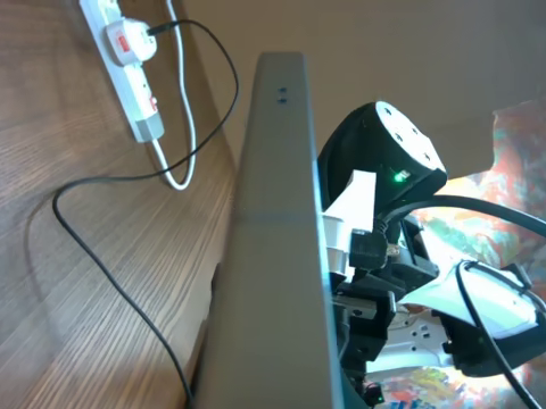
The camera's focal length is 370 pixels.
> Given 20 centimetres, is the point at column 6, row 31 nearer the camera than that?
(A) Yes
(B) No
(B) No
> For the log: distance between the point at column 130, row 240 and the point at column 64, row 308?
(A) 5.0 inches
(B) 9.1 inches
(A) 5.0 inches
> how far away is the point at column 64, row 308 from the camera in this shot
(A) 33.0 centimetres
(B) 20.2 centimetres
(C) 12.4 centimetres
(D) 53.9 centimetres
(A) 33.0 centimetres
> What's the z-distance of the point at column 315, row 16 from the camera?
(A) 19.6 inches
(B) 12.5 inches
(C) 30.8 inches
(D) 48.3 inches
(C) 30.8 inches
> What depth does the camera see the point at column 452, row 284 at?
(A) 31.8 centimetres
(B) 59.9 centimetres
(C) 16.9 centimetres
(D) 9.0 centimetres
(A) 31.8 centimetres
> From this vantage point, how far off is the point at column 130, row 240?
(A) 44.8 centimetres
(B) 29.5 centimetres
(A) 44.8 centimetres
